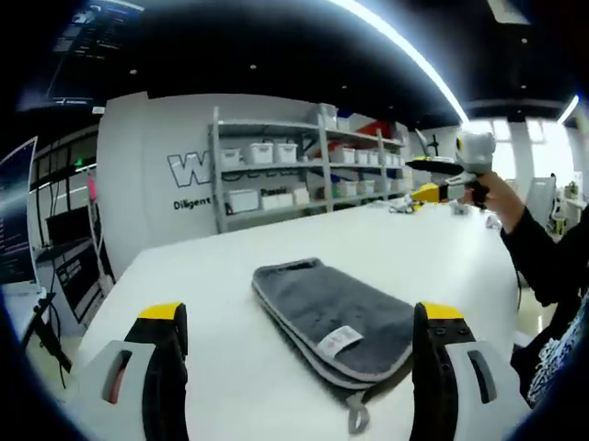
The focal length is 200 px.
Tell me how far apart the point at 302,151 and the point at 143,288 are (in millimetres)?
3173

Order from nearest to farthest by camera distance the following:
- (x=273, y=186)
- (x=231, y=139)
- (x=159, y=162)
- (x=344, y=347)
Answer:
(x=344, y=347)
(x=159, y=162)
(x=231, y=139)
(x=273, y=186)

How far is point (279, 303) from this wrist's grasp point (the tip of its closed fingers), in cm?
20.5

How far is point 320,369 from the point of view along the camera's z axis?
163 millimetres

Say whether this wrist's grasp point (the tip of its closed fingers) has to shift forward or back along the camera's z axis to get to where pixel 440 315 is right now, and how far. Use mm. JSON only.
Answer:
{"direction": "back", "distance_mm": 50}

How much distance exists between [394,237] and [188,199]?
8.299ft

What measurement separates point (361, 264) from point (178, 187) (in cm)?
257.4

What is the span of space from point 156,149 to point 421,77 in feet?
14.785

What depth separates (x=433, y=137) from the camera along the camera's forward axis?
5.619 feet

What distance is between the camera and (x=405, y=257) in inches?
18.62

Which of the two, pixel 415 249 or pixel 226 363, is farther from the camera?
pixel 415 249

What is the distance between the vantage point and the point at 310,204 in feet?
9.073

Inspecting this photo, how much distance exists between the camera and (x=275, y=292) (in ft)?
1.115

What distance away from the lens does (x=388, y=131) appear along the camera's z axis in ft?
14.780

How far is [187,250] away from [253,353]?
26.78 inches

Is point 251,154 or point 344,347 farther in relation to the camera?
point 251,154

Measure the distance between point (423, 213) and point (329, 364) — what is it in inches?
45.05

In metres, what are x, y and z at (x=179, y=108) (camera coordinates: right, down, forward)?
(-1.725, -1.622, 2.111)

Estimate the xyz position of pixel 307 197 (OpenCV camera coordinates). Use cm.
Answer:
(15.5, -34.2, 298.2)

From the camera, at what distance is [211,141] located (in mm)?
2447

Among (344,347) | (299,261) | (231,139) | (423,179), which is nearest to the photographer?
(344,347)

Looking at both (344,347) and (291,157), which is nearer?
(344,347)

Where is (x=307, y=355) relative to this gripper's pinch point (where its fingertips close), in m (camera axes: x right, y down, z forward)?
(0.014, 0.106, 0.063)

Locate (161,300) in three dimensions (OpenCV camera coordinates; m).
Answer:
(-0.315, 0.187, 0.343)

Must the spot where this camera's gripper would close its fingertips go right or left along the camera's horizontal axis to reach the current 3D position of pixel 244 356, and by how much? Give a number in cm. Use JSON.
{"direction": "left", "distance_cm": 6.9}

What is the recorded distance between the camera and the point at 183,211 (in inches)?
91.78

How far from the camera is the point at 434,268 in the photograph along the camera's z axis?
376 millimetres
